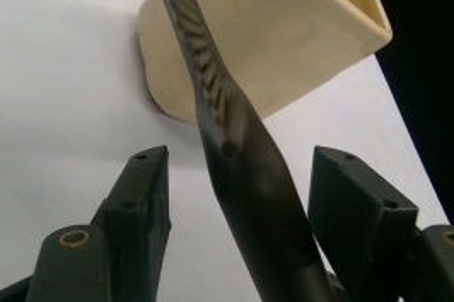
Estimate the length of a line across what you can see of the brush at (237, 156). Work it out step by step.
Physical size ~ 1.7 cm
Edge pixels: (208, 168), (273, 142)
Apparent size = sqrt((273 - 208)**2 + (168 - 142)**2) = 70 px
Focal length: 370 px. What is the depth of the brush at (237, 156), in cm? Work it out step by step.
Depth = focal length * physical size / apparent size = 370 * 1.7 / 70 = 9.0 cm
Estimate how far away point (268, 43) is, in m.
0.16
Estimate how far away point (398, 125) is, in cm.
52.2
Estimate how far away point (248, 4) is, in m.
0.15
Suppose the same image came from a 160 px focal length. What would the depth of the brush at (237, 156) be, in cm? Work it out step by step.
Depth = focal length * physical size / apparent size = 160 * 1.7 / 70 = 3.9 cm
